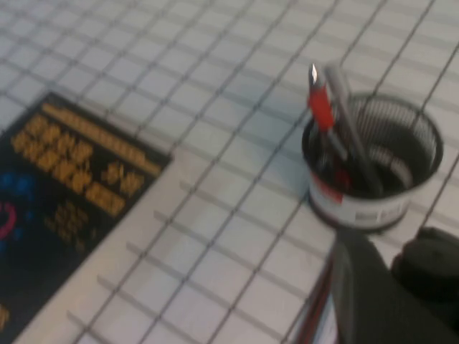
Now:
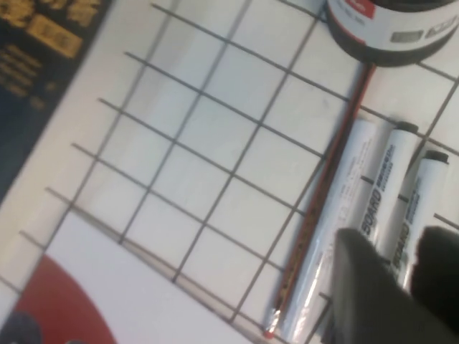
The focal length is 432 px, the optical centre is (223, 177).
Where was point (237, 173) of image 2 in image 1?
[236, 307]
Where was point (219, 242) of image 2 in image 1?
out of view
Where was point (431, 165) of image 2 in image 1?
hidden
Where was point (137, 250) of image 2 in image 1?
out of view
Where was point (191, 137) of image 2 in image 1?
[199, 275]
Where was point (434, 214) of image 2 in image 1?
out of view
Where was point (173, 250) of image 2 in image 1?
out of view
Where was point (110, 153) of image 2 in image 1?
[129, 287]
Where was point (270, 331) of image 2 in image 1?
out of view
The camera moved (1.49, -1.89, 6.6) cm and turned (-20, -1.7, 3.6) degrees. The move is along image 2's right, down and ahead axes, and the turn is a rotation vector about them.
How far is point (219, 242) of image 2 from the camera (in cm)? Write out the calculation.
Same point in image 1: out of view, so can't triangulate
Depth by eye ≈ 30.8 cm
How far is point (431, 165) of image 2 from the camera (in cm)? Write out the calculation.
Same point in image 1: hidden, so can't triangulate
Depth by eye ≈ 27.6 cm
